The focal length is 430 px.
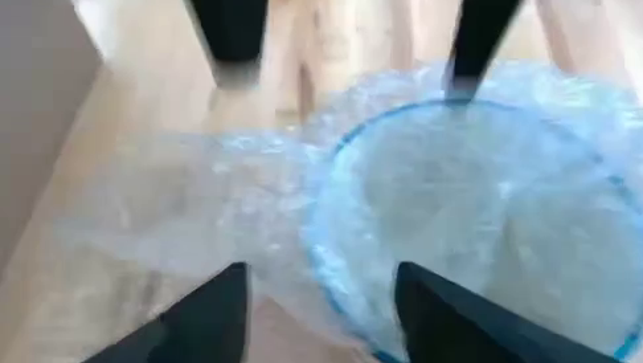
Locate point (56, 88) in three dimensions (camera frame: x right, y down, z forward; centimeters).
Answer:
(-16.2, -5.7, 25.2)

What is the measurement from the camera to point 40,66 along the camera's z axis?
0.240 m

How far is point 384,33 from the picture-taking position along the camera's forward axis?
0.290 meters

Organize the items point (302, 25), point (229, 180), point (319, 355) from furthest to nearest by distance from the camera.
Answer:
point (302, 25)
point (229, 180)
point (319, 355)

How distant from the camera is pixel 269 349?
190 mm

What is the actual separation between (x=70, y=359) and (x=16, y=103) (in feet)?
0.453

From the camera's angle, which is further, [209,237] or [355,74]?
[355,74]

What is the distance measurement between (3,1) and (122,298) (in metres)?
0.168

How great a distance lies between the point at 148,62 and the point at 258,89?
82 millimetres

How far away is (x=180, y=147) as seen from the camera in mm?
249

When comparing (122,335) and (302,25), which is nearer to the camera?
(122,335)

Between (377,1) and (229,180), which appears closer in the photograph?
(229,180)

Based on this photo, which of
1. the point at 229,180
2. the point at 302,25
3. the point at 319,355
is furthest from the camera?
the point at 302,25

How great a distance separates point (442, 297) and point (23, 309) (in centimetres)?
21.5

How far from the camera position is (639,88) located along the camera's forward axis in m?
0.259

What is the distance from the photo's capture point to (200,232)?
22.0 centimetres

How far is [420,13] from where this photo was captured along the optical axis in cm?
29.9

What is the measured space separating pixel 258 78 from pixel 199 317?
0.735 feet

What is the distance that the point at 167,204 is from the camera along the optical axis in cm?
23.0

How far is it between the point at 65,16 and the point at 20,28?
0.145ft

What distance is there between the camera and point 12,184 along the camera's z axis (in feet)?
0.710

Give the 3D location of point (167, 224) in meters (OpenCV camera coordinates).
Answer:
(-0.083, 0.023, 0.224)

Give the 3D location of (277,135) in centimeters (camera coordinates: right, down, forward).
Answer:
(-2.6, -2.6, 25.1)
